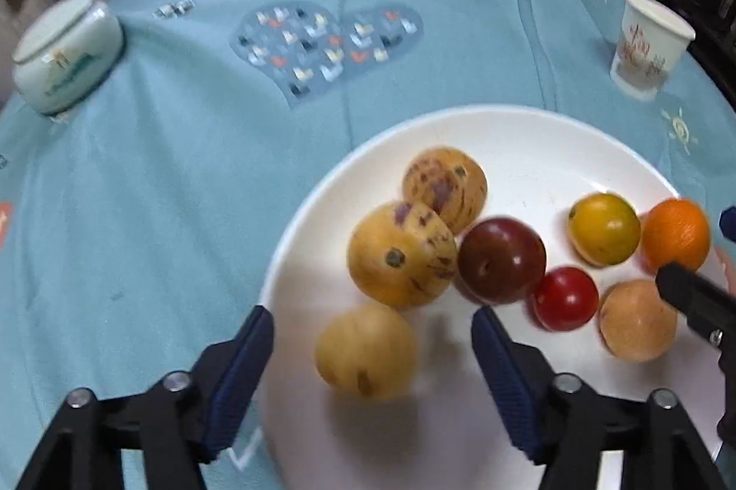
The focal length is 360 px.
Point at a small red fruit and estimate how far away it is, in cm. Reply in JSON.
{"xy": [565, 299], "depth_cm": 14.0}
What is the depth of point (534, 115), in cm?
19.0
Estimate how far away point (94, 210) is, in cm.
19.7
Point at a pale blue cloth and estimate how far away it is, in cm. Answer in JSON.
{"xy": [135, 209], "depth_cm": 19.8}
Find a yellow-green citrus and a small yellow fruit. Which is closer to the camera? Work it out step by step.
Yellow-green citrus: pixel (604, 230), depth ≈ 14.9 cm
Small yellow fruit: pixel (367, 352), depth ≈ 11.8 cm
Comparison: 11.8 < 14.9
Closer: small yellow fruit
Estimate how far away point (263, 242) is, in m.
0.186
